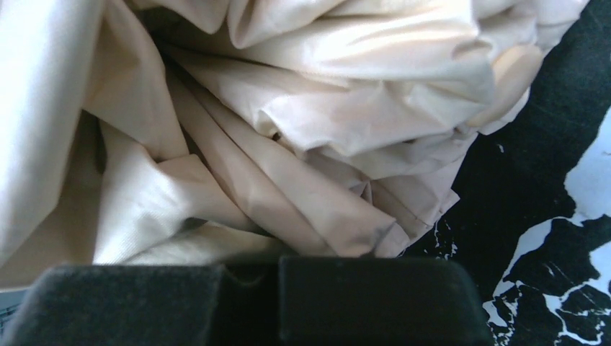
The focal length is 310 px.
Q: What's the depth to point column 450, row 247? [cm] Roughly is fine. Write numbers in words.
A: Ten centimetres
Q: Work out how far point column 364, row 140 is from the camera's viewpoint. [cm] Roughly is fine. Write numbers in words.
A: Six centimetres
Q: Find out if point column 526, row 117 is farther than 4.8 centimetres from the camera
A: Yes
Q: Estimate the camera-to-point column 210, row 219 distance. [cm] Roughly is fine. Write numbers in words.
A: Seven centimetres
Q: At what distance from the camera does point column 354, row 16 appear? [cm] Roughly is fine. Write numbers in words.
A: Six centimetres
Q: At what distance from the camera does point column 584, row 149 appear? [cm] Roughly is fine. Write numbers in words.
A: Seven centimetres
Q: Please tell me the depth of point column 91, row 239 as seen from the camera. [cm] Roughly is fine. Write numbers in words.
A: Seven centimetres
